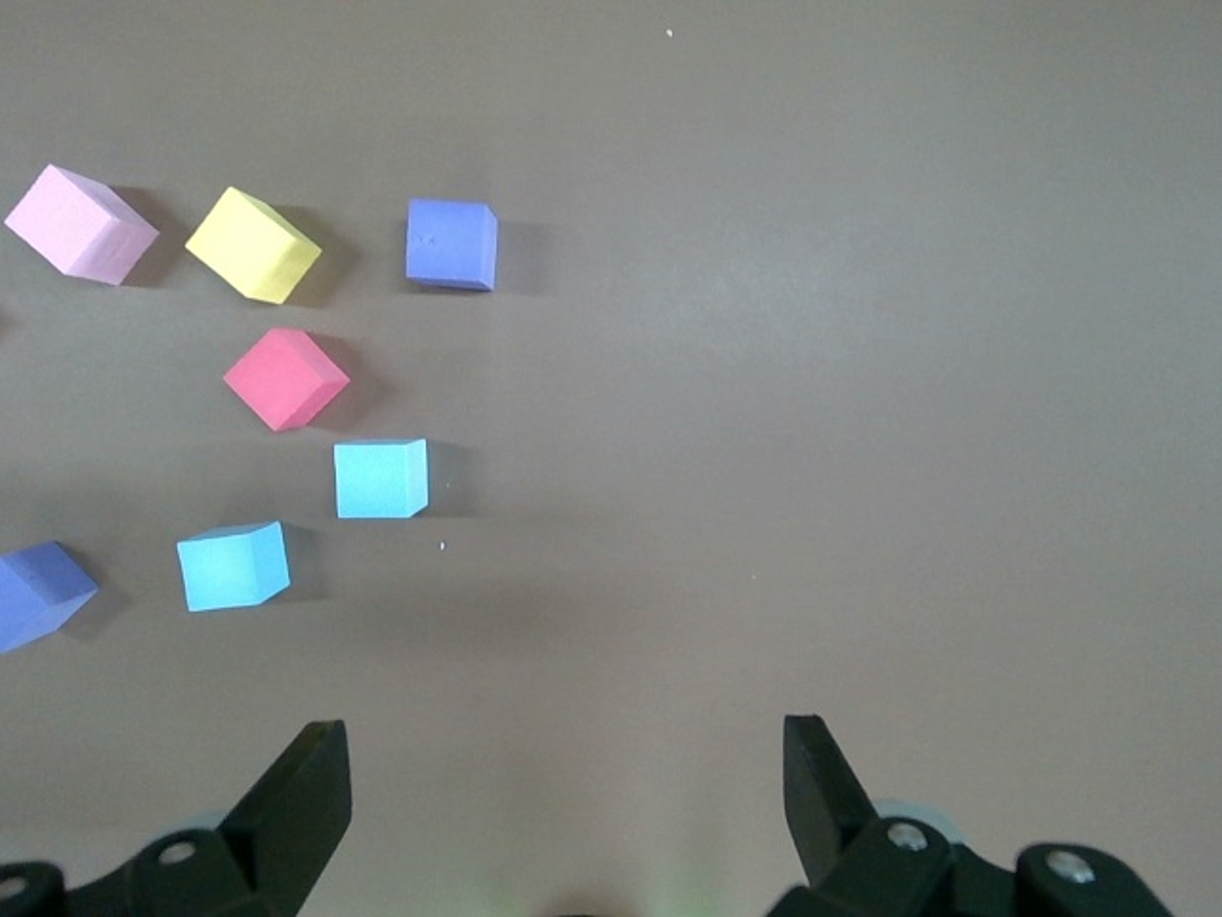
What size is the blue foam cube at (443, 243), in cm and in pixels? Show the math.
True size ≈ 6.8 cm
Opposite edges: (408, 242), (495, 246)
Size in pixels = √((495 − 408)² + (246 − 242)²) = 87 px
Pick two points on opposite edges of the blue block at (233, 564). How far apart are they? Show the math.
True size ≈ 6.3 cm
Opposite edges: (228, 528), (240, 606)
Size in pixels = √((240 − 228)² + (606 − 528)²) = 79 px
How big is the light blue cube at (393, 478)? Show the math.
True size ≈ 7.1 cm
Opposite edges: (337, 478), (426, 478)
Size in pixels = 426 − 337 = 89 px
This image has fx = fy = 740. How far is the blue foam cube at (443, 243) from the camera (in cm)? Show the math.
Depth = focal length × true size ÷ size in pixels = 740 × 6.8 ÷ 87 = 57.8 cm
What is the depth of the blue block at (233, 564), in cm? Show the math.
Depth = focal length × true size ÷ size in pixels = 740 × 6.3 ÷ 79 = 59.0 cm
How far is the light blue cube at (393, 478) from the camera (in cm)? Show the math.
Depth = focal length × true size ÷ size in pixels = 740 × 7.1 ÷ 89 = 59.0 cm
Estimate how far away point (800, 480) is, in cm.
65.1
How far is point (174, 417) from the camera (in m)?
0.65
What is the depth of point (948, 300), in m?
0.63
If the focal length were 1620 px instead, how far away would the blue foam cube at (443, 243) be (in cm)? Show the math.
Depth = focal length × true size ÷ size in pixels = 1620 × 6.8 ÷ 87 = 126.6 cm
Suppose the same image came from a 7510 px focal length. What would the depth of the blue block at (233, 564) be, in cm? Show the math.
Depth = focal length × true size ÷ size in pixels = 7510 × 6.3 ÷ 79 = 598.9 cm
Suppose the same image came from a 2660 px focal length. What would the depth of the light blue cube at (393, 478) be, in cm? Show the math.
Depth = focal length × true size ÷ size in pixels = 2660 × 7.1 ÷ 89 = 212.2 cm
